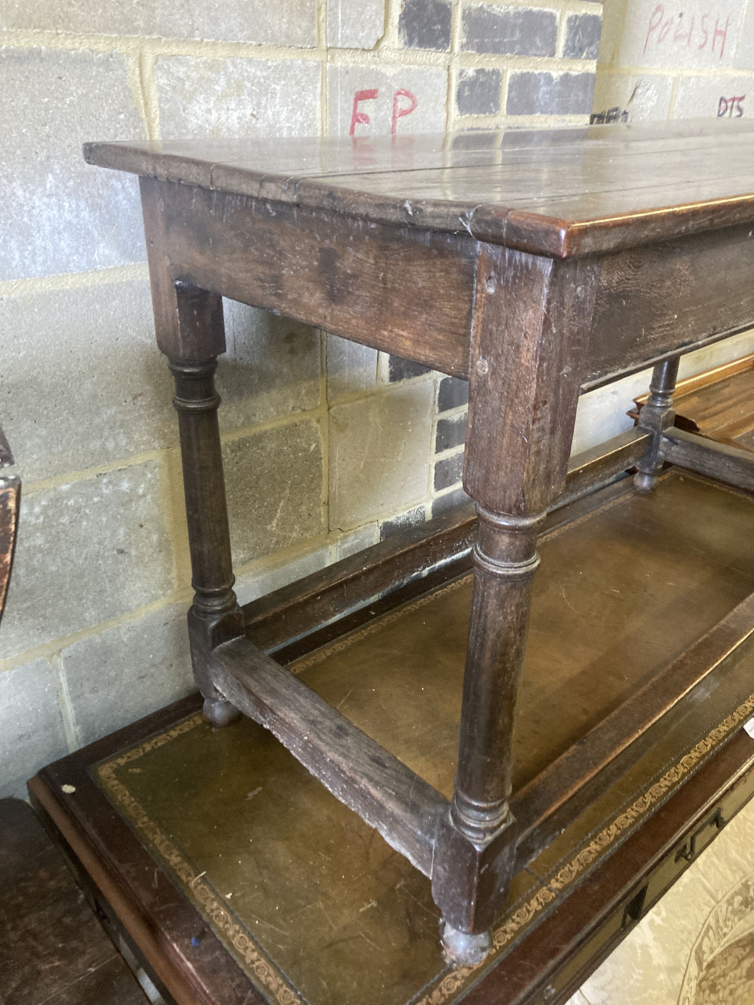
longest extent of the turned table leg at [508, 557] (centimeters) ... 68
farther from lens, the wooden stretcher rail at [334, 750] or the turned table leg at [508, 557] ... wooden stretcher rail
